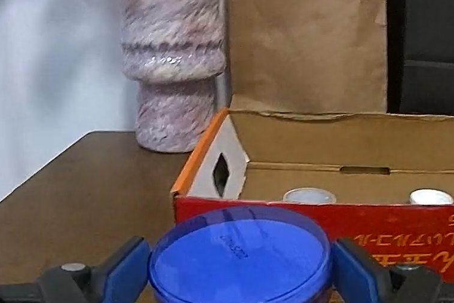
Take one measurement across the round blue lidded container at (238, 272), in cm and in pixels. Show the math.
True span ~ 5.7 cm
Edges: (155, 297), (332, 258)
Apparent span = sqrt((332 - 155)**2 + (297 - 258)**2) = 181 px
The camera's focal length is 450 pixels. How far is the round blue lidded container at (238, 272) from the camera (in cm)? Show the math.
Depth = focal length * true span / apparent span = 450 * 5.7 / 181 = 14.2 cm
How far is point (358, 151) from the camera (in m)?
0.49
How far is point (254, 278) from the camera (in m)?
0.13
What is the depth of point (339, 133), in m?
0.49
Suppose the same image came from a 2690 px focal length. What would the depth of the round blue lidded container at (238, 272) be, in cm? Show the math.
Depth = focal length * true span / apparent span = 2690 * 5.7 / 181 = 84.7 cm
